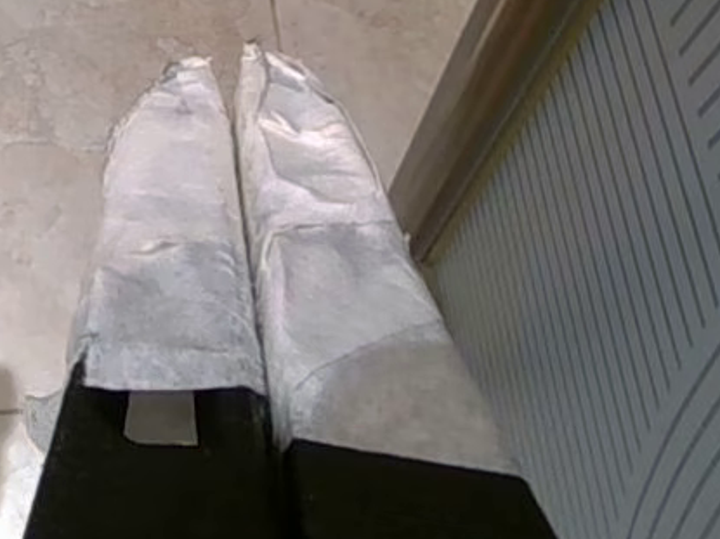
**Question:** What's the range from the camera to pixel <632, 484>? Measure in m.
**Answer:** around 0.455 m

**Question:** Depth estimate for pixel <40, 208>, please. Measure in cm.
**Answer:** around 79.4 cm

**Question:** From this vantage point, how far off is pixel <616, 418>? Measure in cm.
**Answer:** around 46.2 cm

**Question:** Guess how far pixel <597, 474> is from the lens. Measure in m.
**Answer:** around 0.482 m

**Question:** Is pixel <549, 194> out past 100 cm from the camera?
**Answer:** nope

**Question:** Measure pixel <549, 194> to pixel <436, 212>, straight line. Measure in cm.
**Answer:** around 5.3 cm

